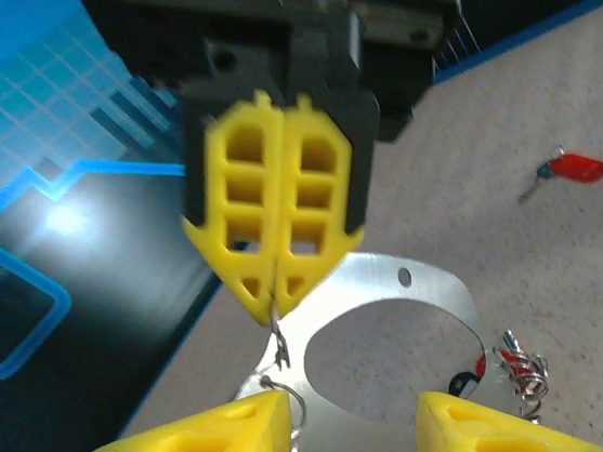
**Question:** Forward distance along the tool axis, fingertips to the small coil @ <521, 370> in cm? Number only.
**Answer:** 12.5

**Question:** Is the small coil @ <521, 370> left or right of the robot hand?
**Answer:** right

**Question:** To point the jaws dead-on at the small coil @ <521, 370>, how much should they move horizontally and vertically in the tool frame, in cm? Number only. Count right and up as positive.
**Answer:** 9.9, -9.8

